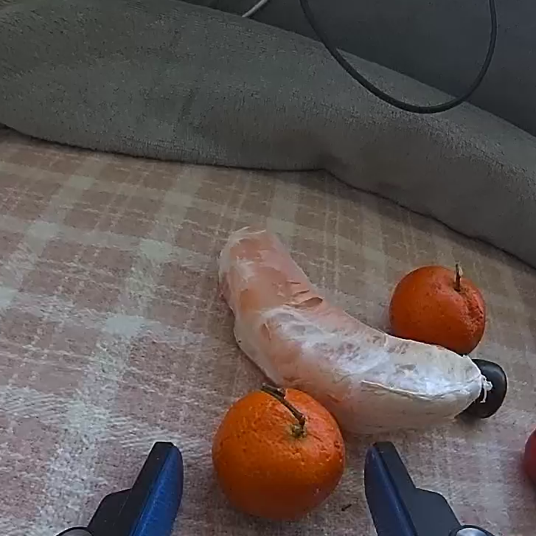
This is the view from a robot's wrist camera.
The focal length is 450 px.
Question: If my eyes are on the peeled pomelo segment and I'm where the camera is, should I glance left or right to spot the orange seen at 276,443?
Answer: left

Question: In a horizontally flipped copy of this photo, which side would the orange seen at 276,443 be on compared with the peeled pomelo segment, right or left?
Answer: right

